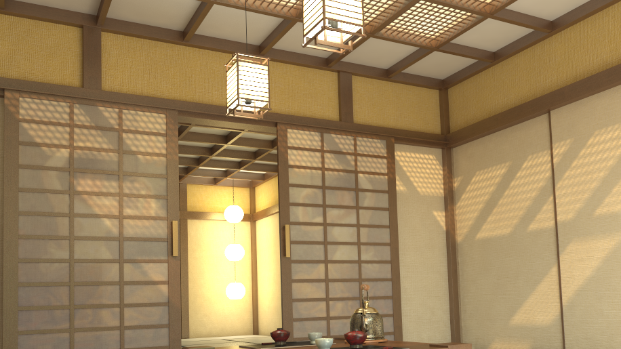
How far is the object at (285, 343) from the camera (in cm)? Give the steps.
Edges: (261, 344), (296, 343)
Physical size ≈ 18.6 cm
Size in the image = √((296 - 261)² + (344 - 343)²) = 35 px
Focal length ≈ 600 px
Depth = focal length × physical size / size in the image = 600 × 18.6 / 35 = 318.9 cm
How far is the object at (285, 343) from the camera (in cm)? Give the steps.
Edges: (261, 343), (296, 343)
Physical size ≈ 18.4 cm
Size in the image = 296 - 261 = 35 px
Depth = focal length × physical size / size in the image = 600 × 18.4 / 35 = 315.4 cm
